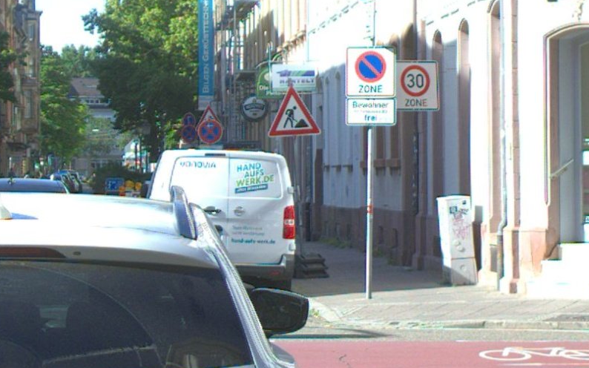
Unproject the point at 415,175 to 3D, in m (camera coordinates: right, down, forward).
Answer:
(2.04, -0.14, 43.15)

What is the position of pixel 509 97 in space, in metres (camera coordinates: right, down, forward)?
(2.71, -1.08, 32.25)

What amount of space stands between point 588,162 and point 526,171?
8.90ft

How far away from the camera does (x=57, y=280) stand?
20.3ft

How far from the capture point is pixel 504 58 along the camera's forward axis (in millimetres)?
32667

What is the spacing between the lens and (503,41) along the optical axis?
32.8m

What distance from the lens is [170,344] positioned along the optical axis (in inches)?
240

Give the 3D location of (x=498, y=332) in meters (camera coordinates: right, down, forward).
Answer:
(1.88, 1.36, 23.55)

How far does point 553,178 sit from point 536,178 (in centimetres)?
20

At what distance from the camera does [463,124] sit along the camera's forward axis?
123 feet

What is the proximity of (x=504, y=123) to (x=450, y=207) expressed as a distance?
5595 mm

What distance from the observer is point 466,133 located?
37.2m

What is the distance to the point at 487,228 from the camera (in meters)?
32.5

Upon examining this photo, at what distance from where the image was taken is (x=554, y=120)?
29370 millimetres

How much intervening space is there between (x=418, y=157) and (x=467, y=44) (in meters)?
6.48

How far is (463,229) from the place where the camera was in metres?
36.7

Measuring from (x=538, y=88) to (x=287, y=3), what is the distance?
46286 mm
